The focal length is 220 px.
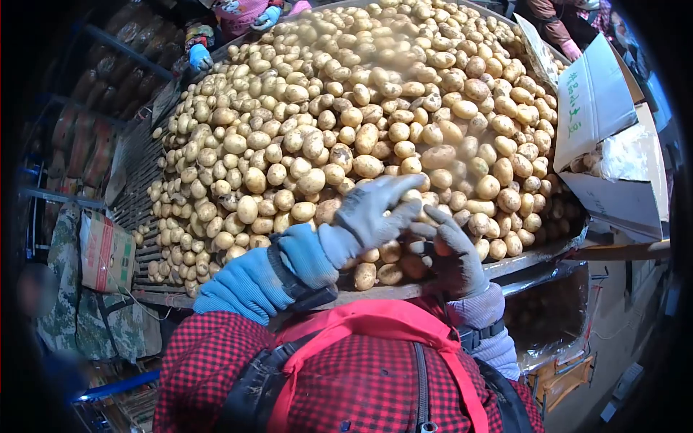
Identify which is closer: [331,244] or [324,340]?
[324,340]

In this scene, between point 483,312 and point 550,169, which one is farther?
point 550,169

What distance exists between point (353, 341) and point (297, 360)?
211mm

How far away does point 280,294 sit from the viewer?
26.9 cm

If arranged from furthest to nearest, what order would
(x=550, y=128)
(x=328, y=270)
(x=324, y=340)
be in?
(x=550, y=128), (x=328, y=270), (x=324, y=340)

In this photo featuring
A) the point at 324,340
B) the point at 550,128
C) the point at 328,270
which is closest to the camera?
the point at 324,340

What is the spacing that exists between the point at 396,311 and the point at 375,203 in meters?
0.146

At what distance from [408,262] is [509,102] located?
16.99 inches

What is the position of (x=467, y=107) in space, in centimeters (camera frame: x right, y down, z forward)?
(24.2, -23.6, 37.0)

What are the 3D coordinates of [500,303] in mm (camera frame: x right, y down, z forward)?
(252, 139, 291)

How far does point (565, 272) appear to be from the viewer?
33.5cm

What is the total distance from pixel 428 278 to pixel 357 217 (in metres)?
0.218

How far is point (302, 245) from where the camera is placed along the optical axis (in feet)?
0.868

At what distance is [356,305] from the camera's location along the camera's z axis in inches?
10.80

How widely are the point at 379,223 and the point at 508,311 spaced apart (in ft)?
2.097

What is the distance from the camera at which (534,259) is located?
1.165 ft

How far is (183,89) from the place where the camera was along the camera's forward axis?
0.682 metres

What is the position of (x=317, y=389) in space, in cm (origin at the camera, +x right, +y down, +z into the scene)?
(-3.4, 17.3, 17.9)

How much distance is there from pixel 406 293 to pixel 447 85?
454 mm

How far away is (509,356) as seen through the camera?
26.8cm

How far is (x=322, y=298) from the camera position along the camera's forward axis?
0.311 metres

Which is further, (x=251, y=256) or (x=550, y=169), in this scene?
(x=550, y=169)

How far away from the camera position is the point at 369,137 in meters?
0.434
